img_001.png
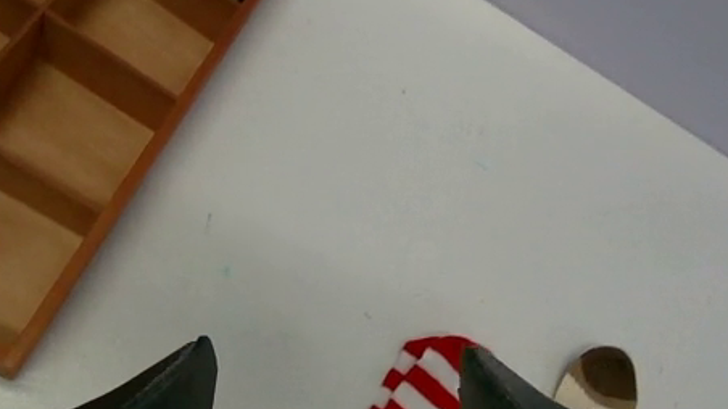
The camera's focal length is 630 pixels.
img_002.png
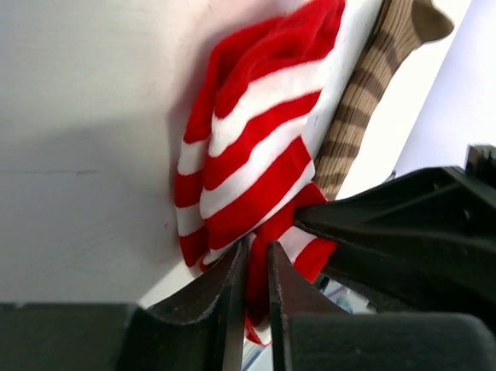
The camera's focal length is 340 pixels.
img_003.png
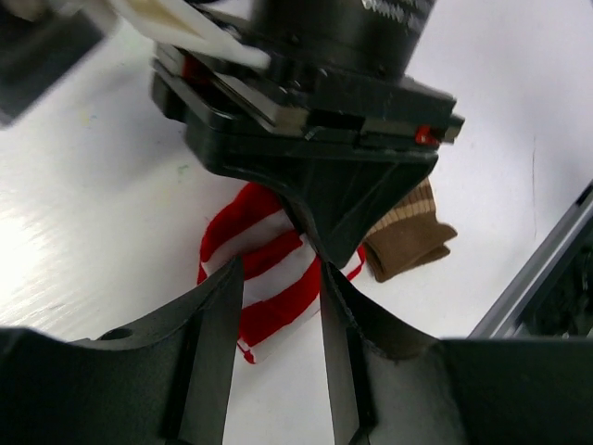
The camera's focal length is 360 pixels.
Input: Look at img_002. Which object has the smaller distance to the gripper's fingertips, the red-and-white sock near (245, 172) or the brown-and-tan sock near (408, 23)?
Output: the red-and-white sock
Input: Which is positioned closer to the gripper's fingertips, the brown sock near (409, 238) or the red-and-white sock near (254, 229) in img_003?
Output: the red-and-white sock
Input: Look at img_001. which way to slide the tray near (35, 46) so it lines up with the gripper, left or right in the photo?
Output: right
